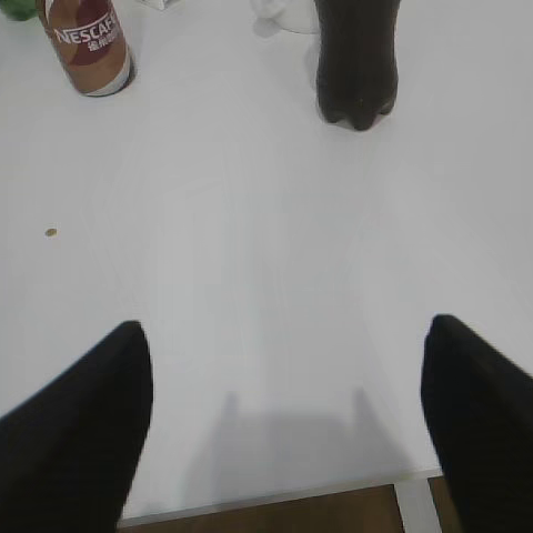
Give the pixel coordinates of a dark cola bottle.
(356,61)
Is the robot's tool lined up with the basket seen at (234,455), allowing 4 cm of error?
I can't see the basket here.
